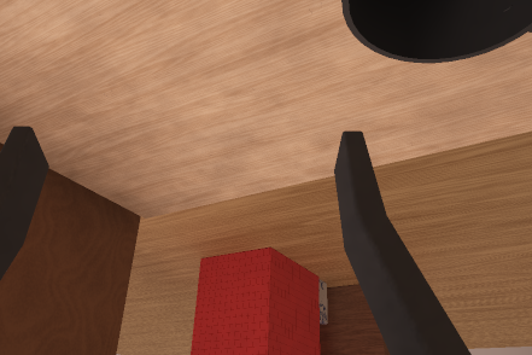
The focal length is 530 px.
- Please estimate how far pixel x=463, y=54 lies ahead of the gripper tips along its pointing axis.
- approximately 11.0 cm
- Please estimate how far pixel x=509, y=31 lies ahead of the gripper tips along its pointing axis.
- approximately 11.0 cm
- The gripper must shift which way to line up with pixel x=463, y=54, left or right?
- right
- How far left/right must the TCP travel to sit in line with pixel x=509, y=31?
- 13.5 cm to the right
